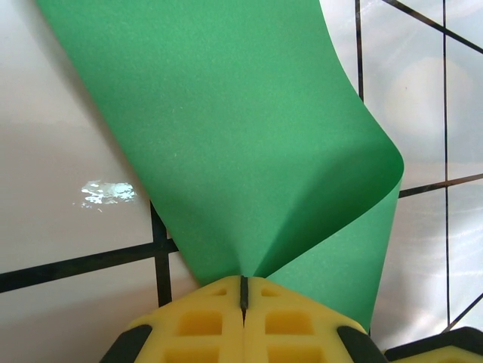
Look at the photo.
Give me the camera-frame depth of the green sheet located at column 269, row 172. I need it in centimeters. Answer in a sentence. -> The depth is 10.1 cm.
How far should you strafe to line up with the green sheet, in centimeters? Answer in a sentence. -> It comes to 0.8 cm to the right.
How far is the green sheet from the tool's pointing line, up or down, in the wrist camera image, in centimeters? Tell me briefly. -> 3.1 cm up in the wrist view.
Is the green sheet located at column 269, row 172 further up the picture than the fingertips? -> Yes.
